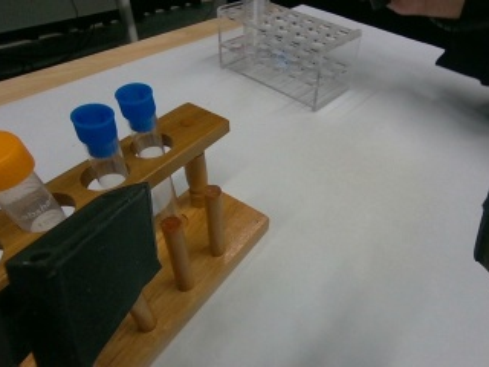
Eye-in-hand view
[INFO] approx. length of the blue cap at x=135, y=95: 0.022 m
